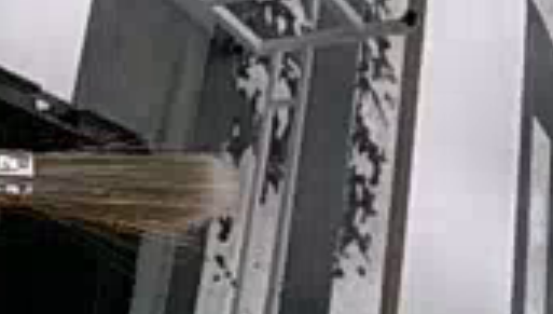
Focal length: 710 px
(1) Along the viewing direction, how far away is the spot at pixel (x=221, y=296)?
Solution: Approx. 1.88 meters
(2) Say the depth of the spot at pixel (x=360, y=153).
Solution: Approx. 2.66 meters
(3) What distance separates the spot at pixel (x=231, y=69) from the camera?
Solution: Approx. 1.97 meters
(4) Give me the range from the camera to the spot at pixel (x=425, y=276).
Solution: Approx. 1.11 meters
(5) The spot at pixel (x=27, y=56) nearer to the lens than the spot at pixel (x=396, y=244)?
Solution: Yes
